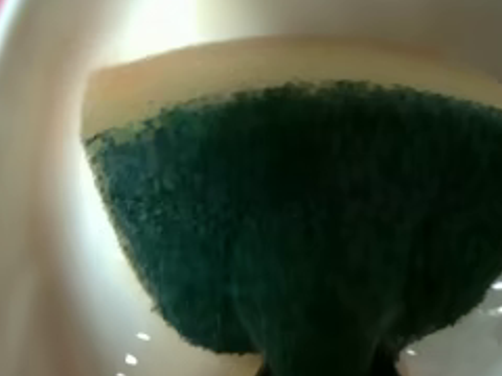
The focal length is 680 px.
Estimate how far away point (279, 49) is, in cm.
9.1
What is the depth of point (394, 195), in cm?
8.1
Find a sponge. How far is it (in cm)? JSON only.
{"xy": [327, 170], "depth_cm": 7.9}
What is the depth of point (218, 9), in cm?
9.1
